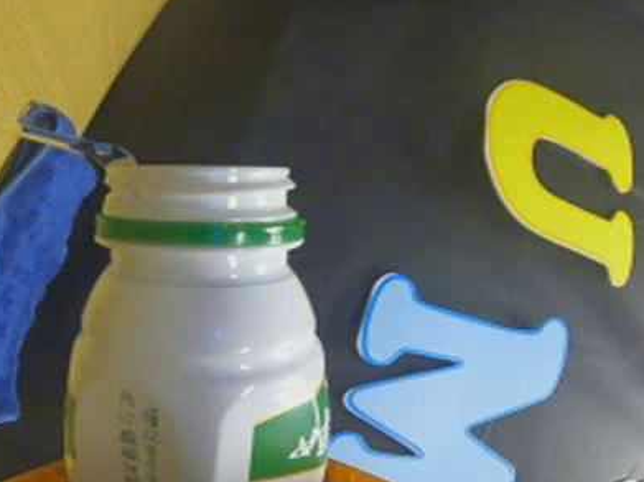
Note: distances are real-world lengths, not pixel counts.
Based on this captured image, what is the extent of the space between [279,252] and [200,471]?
48 mm

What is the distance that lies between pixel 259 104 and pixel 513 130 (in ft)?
1.045

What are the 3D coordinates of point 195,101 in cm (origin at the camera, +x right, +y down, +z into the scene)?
(-13.5, -18.4, 58.9)

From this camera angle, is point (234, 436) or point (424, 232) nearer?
point (234, 436)

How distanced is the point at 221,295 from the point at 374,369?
1.537ft

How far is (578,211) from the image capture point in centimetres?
66.9

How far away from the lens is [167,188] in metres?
0.090

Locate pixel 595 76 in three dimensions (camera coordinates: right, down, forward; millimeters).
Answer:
(430, -289, 717)

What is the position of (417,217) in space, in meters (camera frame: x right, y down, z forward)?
(0.105, -0.031, 0.586)

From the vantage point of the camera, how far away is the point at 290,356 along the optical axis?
98 mm

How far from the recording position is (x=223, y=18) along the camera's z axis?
0.631 metres

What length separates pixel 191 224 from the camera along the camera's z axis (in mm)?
90

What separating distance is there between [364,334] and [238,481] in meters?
0.451

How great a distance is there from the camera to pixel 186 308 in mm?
90

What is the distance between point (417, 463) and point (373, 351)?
0.520 feet

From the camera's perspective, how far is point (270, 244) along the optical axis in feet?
0.318

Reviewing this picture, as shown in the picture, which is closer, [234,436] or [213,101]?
[234,436]

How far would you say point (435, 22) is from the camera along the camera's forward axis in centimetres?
69.3

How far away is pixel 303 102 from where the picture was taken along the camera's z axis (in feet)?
2.034

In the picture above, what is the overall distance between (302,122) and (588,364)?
485mm
